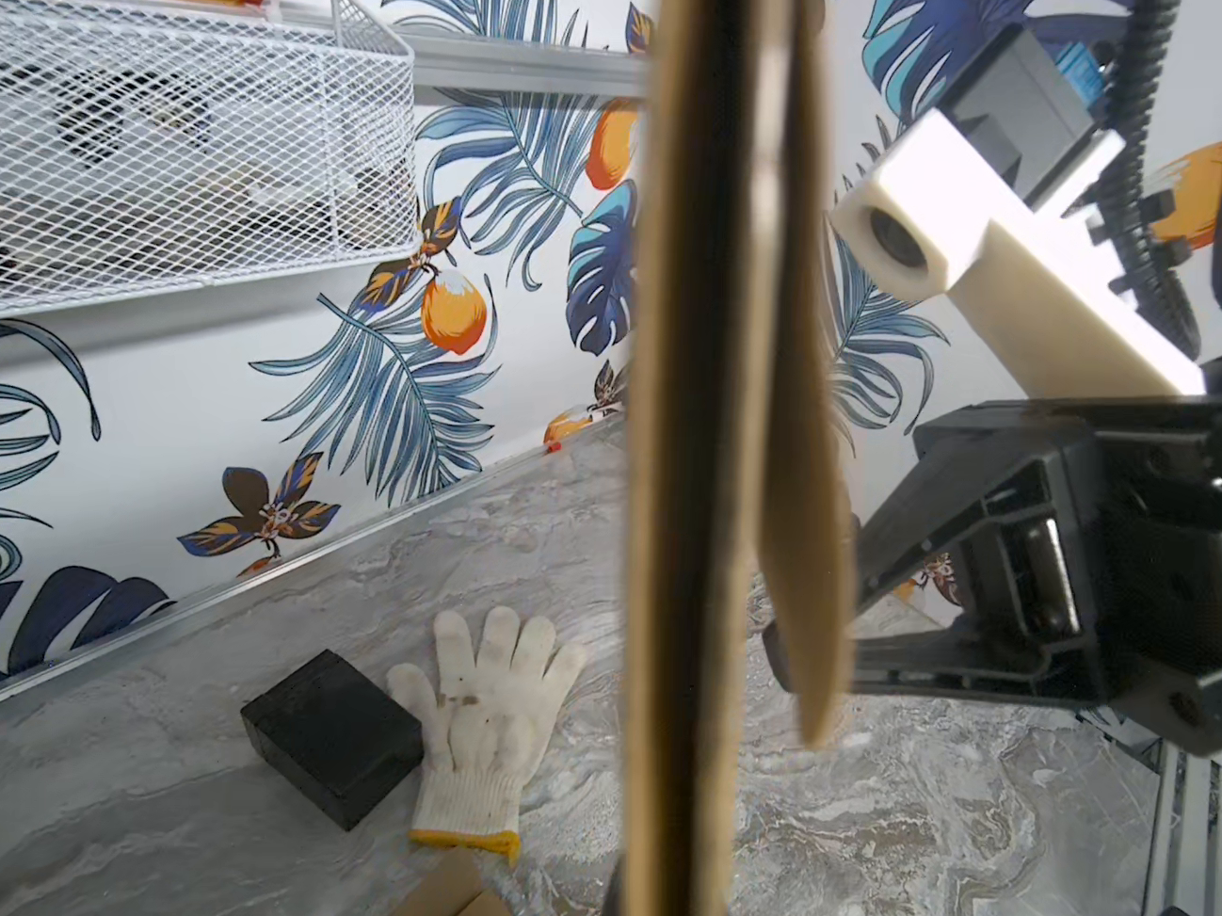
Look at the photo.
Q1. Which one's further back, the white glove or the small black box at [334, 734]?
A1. white glove

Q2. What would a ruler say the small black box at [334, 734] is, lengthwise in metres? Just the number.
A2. 0.11

